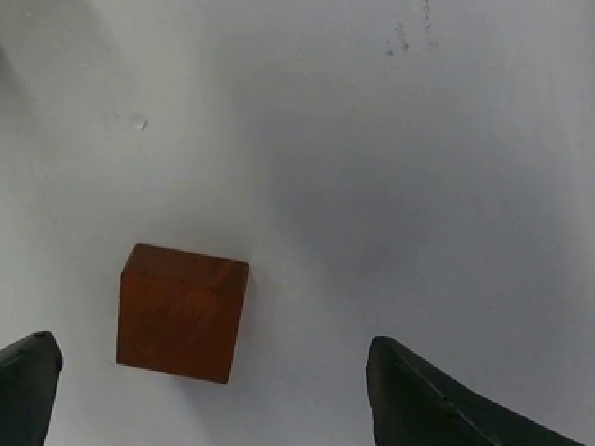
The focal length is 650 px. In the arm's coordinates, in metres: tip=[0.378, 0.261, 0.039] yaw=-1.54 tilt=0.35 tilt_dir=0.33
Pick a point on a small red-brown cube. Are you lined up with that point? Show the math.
Small red-brown cube: pixel (181, 312)
Spot straight below the gripper: (216, 321)
Offset right in the picture: about -0.009 m
Offset up in the picture: about 0.002 m
Picture right, in the arm's axes = (cos(yaw), sin(yaw)) = (cos(-1.54), sin(-1.54)) = (0.031, -1.000)
Picture up, in the arm's axes = (-sin(yaw), cos(yaw)) = (1.000, 0.031)
Move = offset right * picture right + offset up * picture up = -0.009 * (0.031, -1.000) + 0.002 * (1.000, 0.031) = (0.002, 0.009) m
Target = tip + move = (0.378, 0.261) + (0.002, 0.009) = (0.380, 0.270) m
Length of the move = sqrt(0.002^2 + 0.009^2) = 0.009 m
Lined up (within 0.02 m)? 0.009 < 0.02, so yes
